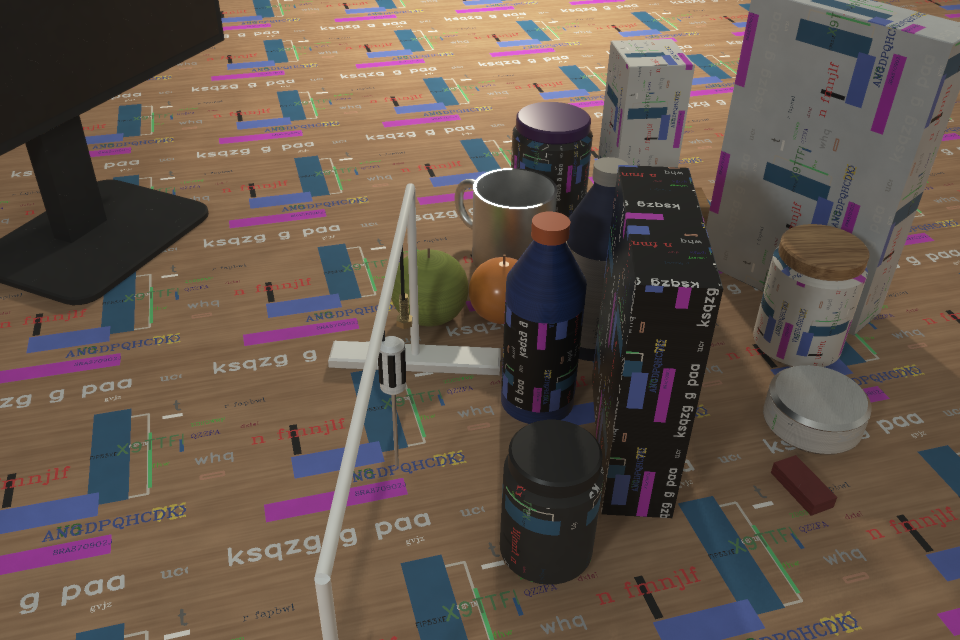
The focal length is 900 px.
**Question:** What's the extra depth of the can @ (816, 409) beyond the box @ (652, 338)? I need it in millimetres.
**Answer:** 159

**Question:** I'm checking: the screwdriver @ (393, 377) further than 1000 mm from the camera?
**Answer:** No.

**Question:** From where this photo was taken, how far away is the jar @ (811, 295)? I need it in millimetres.
**Answer:** 804

